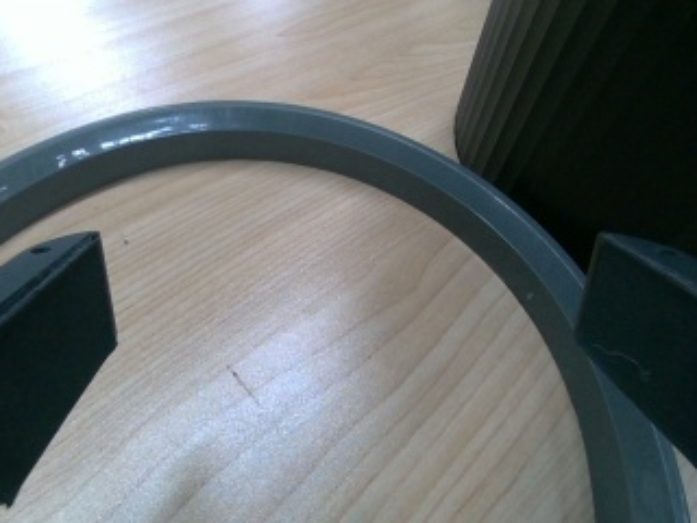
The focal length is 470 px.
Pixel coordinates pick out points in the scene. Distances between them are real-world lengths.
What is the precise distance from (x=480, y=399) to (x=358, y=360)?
44 millimetres

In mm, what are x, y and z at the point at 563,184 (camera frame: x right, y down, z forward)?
(76, -28, 173)

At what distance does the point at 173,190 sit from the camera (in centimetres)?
19.8

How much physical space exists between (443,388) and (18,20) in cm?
29.6

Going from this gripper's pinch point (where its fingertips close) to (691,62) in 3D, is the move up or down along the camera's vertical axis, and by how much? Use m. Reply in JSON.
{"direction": "up", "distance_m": 0.046}

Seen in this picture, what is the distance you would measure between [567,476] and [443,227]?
0.335ft

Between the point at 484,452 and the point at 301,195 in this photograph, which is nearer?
the point at 484,452

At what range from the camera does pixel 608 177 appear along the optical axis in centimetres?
15.8

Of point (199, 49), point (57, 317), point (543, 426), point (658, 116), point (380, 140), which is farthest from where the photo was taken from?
point (199, 49)

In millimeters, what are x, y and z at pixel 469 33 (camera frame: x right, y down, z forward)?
(75, -143, 301)

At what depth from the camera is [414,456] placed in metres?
0.151

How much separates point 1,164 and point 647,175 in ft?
0.719

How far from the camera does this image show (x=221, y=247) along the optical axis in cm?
18.5

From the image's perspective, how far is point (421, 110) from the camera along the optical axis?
0.822ft

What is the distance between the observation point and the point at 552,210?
0.182 meters

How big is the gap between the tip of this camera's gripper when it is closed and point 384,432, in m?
0.077

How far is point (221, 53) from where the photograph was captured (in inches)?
10.15

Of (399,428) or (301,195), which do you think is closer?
(399,428)

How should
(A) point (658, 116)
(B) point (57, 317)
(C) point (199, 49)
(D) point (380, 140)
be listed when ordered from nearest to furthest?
(B) point (57, 317)
(A) point (658, 116)
(D) point (380, 140)
(C) point (199, 49)

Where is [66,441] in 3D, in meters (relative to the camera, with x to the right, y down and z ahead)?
(-0.086, 0.055, 0.138)

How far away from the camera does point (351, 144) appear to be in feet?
0.667

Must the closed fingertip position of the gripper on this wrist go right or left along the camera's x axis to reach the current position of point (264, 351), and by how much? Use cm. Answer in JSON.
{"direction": "left", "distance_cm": 2.7}

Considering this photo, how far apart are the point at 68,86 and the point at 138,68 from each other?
0.117 feet

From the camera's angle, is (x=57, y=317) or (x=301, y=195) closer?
(x=57, y=317)

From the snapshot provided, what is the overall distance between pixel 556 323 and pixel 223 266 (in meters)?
0.125

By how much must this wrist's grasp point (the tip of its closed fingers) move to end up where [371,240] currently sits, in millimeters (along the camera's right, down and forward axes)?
(12, -4, 89)

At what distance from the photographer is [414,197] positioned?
0.207 metres
